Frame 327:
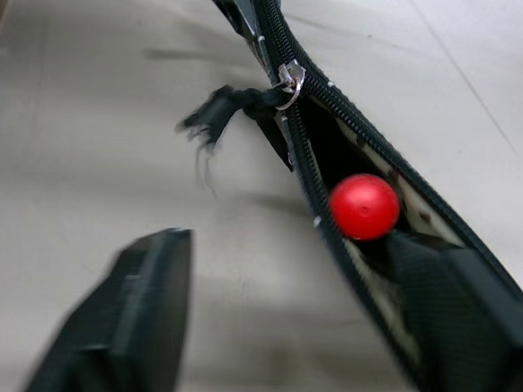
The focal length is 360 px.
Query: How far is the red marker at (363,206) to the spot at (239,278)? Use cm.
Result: I'd say 7.5 cm.
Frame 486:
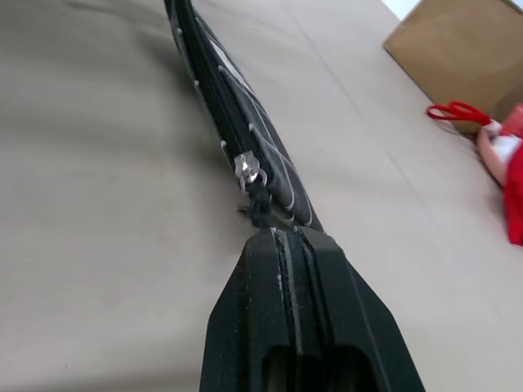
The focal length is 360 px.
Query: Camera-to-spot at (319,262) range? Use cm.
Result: The spot at (319,262) sits about 6.9 cm away.
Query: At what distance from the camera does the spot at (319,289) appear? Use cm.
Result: The depth is 6.5 cm.
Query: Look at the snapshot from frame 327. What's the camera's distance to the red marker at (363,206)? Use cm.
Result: It's about 12.6 cm away.
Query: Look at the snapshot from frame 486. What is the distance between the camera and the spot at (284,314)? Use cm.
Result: Close to 6.1 cm.
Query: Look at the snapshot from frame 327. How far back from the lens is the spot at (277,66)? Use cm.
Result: The spot at (277,66) sits about 15.7 cm away.
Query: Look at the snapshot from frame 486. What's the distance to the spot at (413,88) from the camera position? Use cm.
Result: Around 57.8 cm.
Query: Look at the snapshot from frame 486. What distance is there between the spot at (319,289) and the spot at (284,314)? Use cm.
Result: Roughly 0.8 cm in a straight line.
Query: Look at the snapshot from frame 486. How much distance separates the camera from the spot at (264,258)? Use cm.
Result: Depth: 7.2 cm.
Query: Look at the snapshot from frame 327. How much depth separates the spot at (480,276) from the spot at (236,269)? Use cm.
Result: 10.8 cm more distance.
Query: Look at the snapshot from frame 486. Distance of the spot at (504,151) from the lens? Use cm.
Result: 48.6 cm or so.
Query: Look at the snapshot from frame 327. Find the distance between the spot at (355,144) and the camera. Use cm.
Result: The depth is 14.1 cm.
